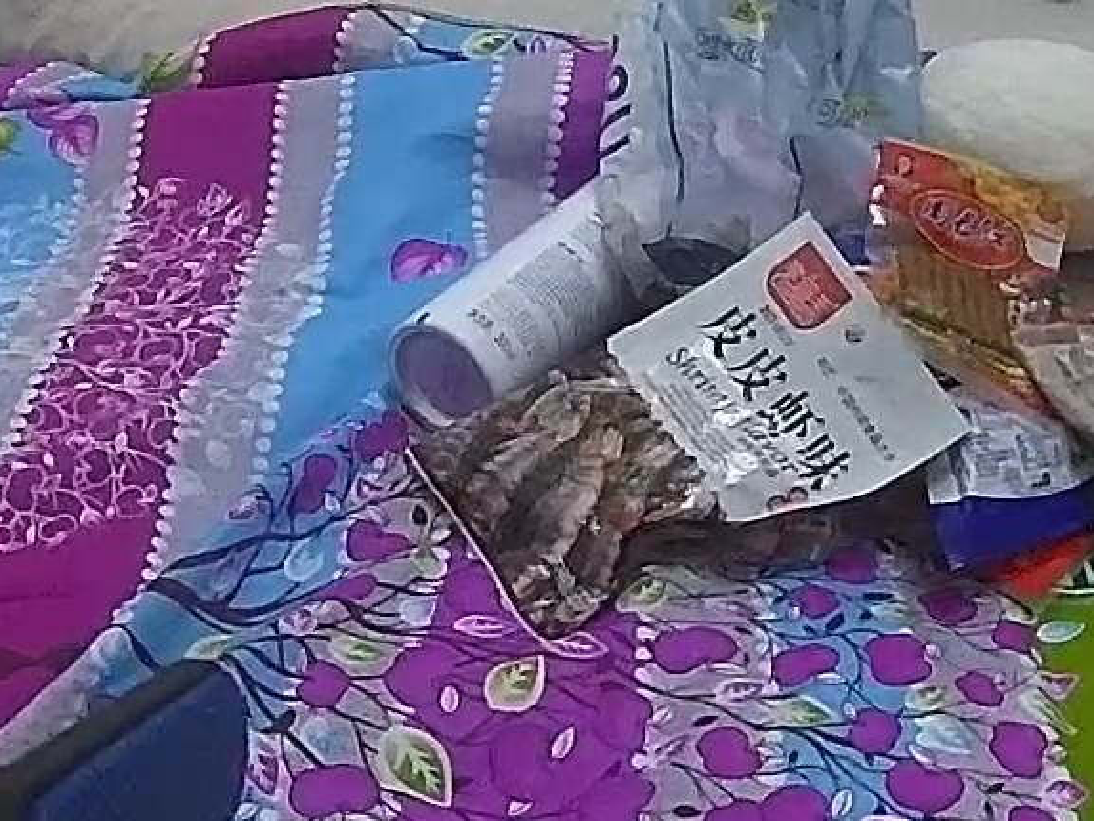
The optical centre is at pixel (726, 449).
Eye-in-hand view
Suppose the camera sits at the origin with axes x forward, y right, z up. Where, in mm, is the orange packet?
(618, 104, 41)
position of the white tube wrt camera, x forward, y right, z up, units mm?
(574, -80, 14)
